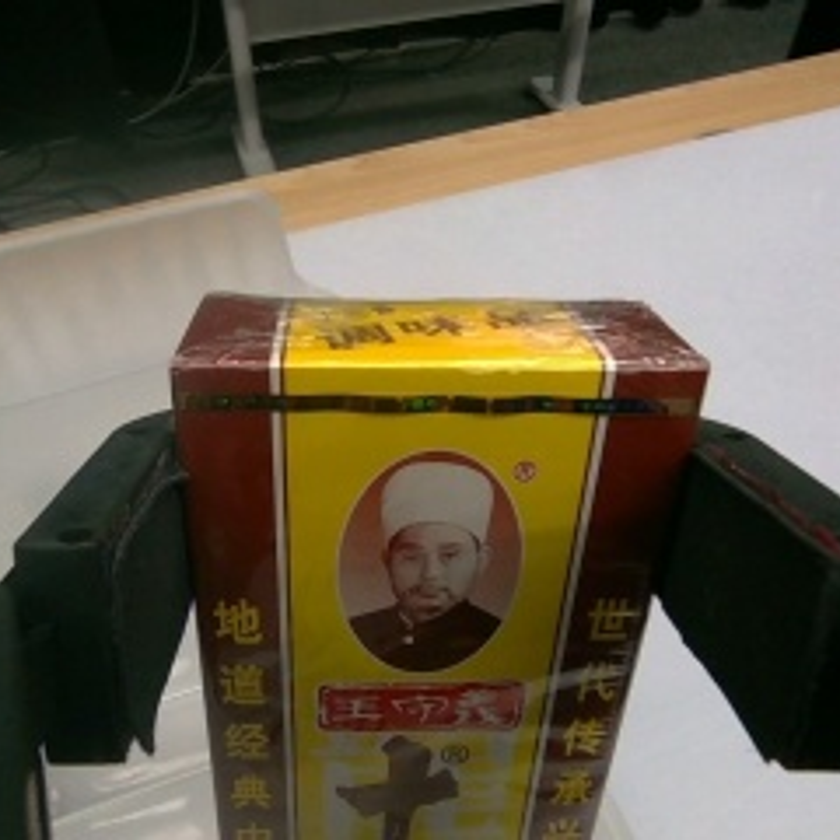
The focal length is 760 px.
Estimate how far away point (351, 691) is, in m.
0.095
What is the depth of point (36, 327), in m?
0.254
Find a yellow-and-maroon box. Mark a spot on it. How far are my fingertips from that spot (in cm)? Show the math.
Where the fingertips would meet: at (415, 471), depth ≈ 11.4 cm
Yellow-and-maroon box: at (435, 446), depth ≈ 8.0 cm
Forward = object depth - fingertip depth = 8.0 - 11.4 = -3.4 cm
Right of the fingertips ≈ -0.1 cm
Down from the fingertips ≈ -0.5 cm
Distance = √(forward² + right² + down²) = √((-3.4)² + (-0.1)² + (-0.5)²) = 3.4 cm
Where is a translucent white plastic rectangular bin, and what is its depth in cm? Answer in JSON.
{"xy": [26, 327], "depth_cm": 25.3}
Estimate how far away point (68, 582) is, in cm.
6.5
